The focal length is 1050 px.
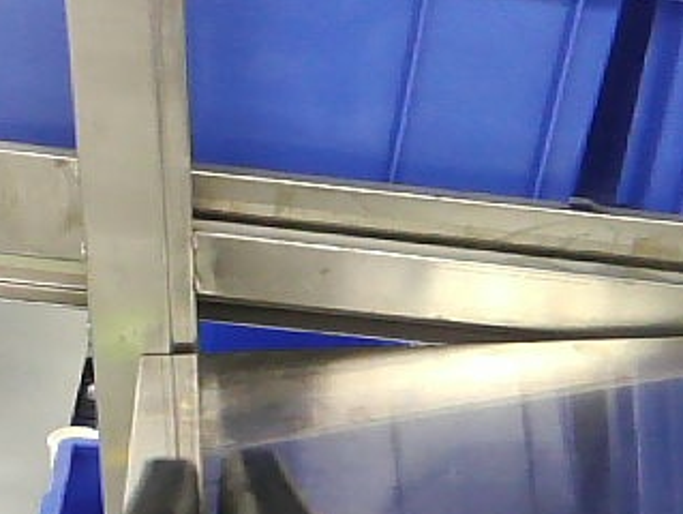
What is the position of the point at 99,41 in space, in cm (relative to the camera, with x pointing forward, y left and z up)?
(58.1, 13.5, 12.1)

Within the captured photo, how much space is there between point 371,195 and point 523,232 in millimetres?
101

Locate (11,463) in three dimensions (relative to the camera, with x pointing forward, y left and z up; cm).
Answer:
(202.3, 64.7, -40.9)

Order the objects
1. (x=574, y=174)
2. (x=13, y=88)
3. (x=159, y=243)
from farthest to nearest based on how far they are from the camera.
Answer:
(x=574, y=174)
(x=13, y=88)
(x=159, y=243)

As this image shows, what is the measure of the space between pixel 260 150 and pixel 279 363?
6.38 inches

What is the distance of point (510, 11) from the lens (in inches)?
27.93

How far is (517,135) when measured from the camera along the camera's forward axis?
0.740 meters

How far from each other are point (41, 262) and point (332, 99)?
22.4 centimetres

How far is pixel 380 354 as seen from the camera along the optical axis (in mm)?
644

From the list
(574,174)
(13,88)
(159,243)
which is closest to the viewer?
(159,243)

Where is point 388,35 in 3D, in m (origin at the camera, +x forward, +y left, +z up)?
(0.705, -0.030, 0.145)

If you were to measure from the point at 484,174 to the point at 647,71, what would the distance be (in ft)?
0.427

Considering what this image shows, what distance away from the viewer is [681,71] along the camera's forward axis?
739mm

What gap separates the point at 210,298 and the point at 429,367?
0.462ft

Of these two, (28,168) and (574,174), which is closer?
(28,168)

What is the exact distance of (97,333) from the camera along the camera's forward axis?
0.630 m

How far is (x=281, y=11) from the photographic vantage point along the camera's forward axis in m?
0.689

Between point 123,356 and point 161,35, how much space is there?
0.195 meters

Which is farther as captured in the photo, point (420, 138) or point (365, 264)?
point (420, 138)

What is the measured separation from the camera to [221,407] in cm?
57.2

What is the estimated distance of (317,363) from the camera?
637mm

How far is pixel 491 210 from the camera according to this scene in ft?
2.266
